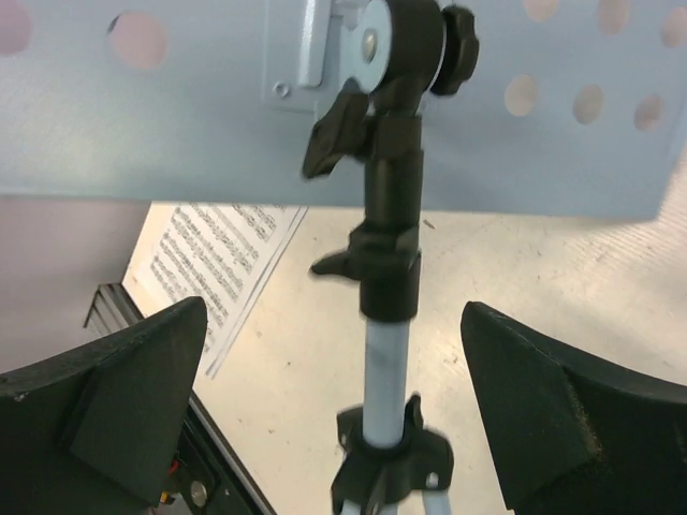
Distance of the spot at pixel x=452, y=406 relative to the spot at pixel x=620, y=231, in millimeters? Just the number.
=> 178
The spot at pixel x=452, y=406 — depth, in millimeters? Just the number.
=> 339
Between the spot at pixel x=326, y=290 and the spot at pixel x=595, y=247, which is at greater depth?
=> spot at pixel x=326, y=290
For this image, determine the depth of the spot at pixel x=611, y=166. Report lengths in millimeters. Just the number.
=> 239
